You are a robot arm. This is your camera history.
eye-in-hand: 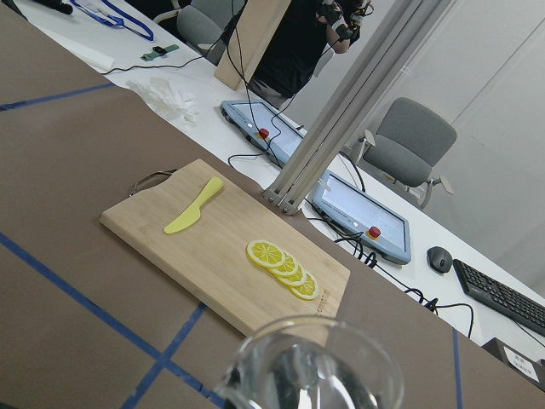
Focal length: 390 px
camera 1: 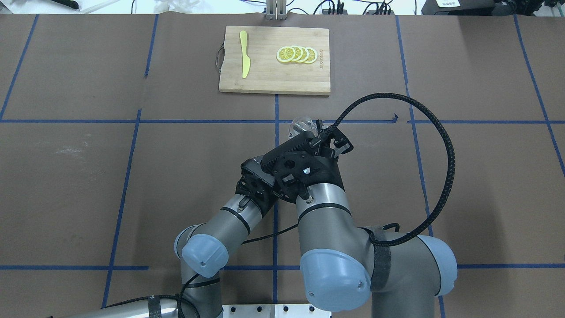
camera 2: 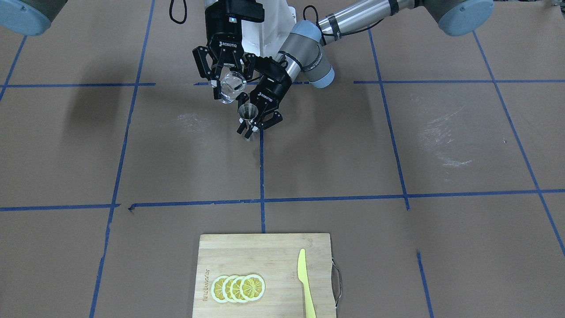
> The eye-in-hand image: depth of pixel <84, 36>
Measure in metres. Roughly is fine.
1.07
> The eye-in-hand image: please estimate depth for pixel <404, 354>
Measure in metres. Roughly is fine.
0.61
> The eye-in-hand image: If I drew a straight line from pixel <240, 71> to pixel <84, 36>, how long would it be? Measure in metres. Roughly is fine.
0.46
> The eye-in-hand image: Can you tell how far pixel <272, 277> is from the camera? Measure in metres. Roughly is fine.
0.56
